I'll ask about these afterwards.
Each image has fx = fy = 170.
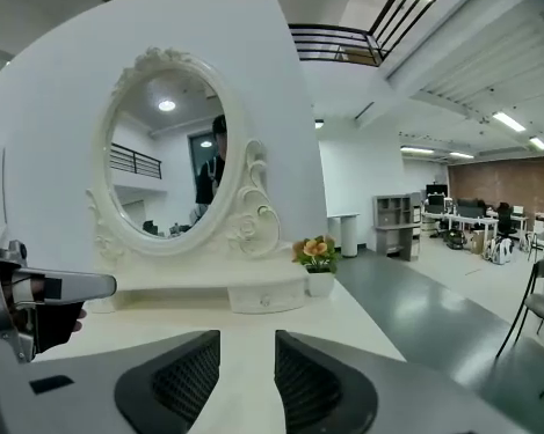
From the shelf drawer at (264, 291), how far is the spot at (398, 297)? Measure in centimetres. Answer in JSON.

{"estimate_cm": 185.0}

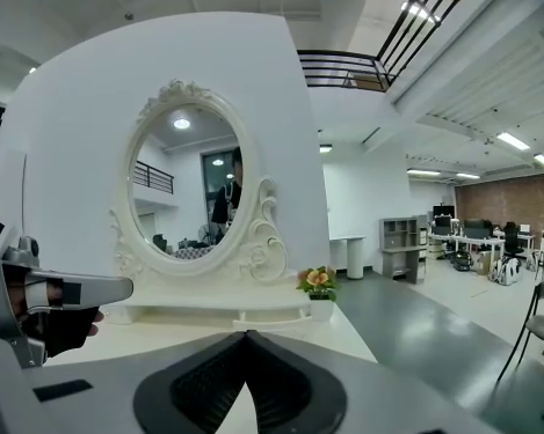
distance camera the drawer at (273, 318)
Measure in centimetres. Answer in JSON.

{"estimate_cm": 37.5}

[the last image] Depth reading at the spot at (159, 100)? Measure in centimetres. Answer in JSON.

{"estimate_cm": 51.4}

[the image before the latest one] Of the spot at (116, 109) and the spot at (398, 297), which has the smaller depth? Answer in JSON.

{"estimate": "spot at (116, 109)"}

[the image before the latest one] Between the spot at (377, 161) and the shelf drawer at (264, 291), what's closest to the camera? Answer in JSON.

{"estimate": "shelf drawer at (264, 291)"}

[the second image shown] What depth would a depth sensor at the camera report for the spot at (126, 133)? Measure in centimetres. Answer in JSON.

{"estimate_cm": 51.1}

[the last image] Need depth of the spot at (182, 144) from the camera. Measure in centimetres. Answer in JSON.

{"estimate_cm": 55.7}

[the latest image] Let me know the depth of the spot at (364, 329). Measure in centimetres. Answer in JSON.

{"estimate_cm": 135.0}

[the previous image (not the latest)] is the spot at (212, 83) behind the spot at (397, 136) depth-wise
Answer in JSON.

{"estimate": false}

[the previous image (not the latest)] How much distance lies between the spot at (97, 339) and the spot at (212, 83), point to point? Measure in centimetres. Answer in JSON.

{"estimate_cm": 73.5}

